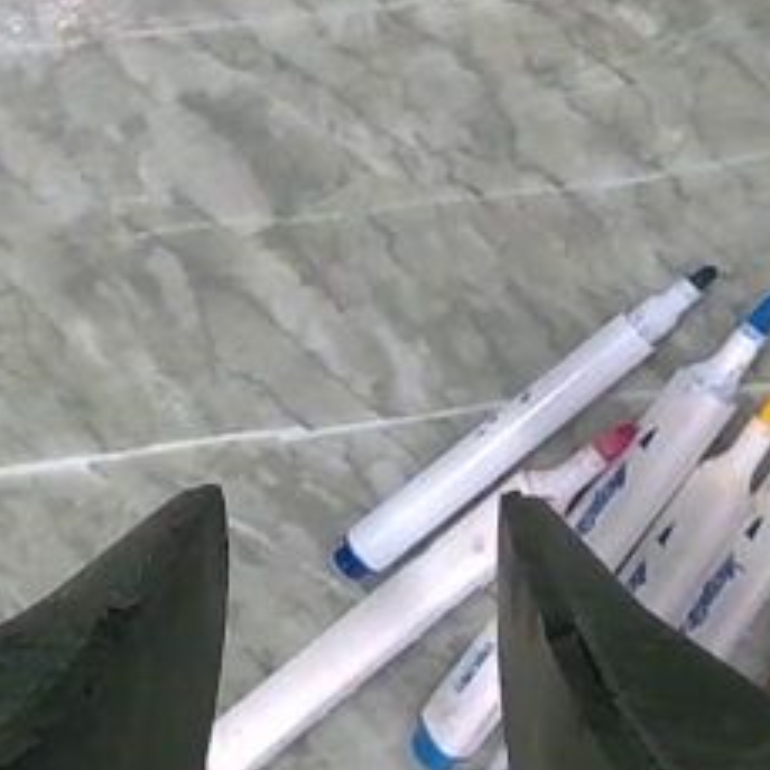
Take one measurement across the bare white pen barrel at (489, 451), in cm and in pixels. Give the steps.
Real span ≈ 8.7 cm
Edges: (341, 571), (713, 271)
Span in the image = √((713 − 341)² + (571 − 271)²) = 478 px
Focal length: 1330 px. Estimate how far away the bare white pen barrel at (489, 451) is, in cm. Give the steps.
Depth = focal length × real span ÷ span in the image = 1330 × 8.7 ÷ 478 = 24.2 cm
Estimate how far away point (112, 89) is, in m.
0.23
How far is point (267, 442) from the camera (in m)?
0.25
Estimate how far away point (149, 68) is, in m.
0.23
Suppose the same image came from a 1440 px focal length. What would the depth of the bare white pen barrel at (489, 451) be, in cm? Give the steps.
Depth = focal length × real span ÷ span in the image = 1440 × 8.7 ÷ 478 = 26.2 cm
